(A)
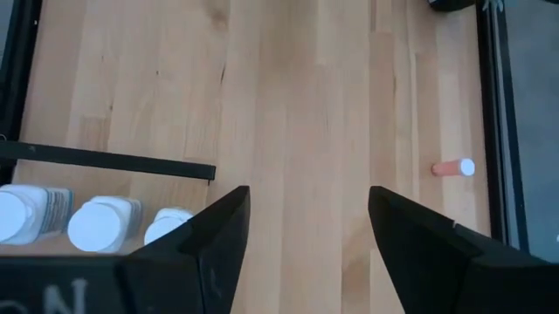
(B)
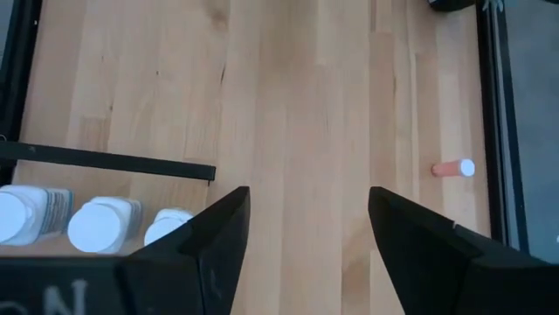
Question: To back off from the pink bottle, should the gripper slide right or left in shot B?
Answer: left

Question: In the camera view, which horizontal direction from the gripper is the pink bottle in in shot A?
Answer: right

